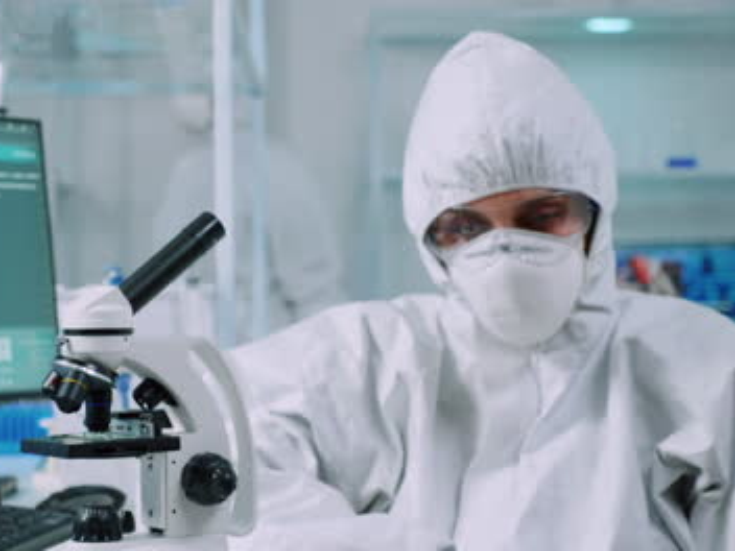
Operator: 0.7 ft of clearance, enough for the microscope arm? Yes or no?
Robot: yes
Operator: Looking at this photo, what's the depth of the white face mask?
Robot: 5 ft
